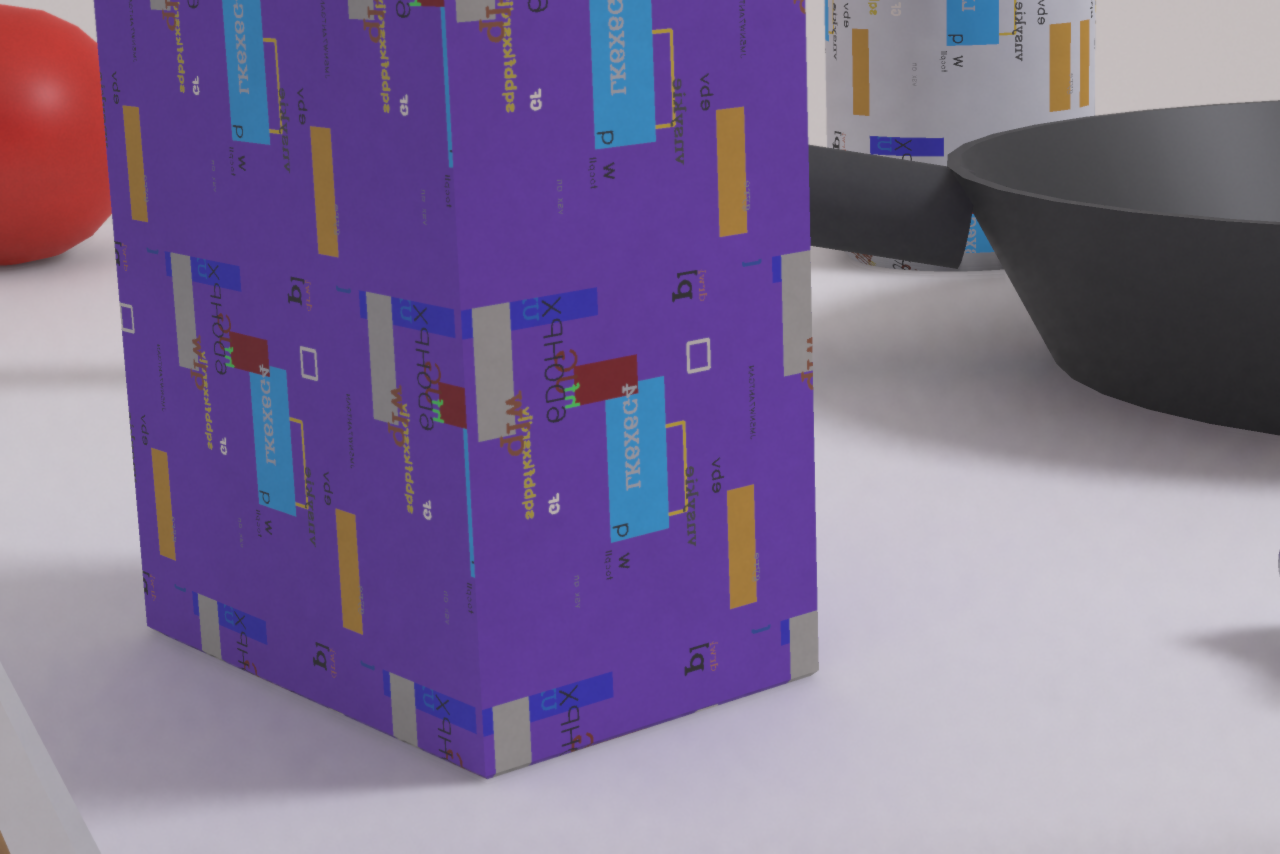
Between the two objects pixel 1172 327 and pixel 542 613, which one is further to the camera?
pixel 1172 327

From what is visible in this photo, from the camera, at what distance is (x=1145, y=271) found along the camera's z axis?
0.466m

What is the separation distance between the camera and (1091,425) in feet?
1.590

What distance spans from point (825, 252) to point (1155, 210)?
118mm

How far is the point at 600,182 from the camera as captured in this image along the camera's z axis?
30.4 cm

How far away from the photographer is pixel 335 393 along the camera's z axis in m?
0.319

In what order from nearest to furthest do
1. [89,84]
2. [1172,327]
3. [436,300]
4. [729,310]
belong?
[436,300], [729,310], [1172,327], [89,84]

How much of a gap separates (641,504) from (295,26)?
0.076 metres

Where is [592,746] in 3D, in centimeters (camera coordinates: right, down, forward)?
(-0.6, 4.2, 31.8)

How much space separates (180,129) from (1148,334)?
8.54 inches

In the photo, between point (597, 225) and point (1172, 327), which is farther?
point (1172, 327)

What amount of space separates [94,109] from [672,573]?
440mm

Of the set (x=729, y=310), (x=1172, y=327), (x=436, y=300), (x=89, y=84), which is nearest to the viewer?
(x=436, y=300)

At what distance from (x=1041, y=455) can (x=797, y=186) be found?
0.152 m

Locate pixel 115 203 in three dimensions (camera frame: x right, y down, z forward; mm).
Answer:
(-77, -33, 358)

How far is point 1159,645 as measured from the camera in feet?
1.149

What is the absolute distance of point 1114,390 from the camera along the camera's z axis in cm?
50.5

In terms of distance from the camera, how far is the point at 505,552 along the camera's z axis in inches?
11.95

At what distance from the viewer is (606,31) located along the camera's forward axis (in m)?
0.301

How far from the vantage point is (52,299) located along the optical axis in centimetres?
67.6

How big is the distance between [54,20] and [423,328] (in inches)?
18.19

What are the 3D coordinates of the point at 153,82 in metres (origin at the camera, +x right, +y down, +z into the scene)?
(-0.069, -0.049, 0.343)
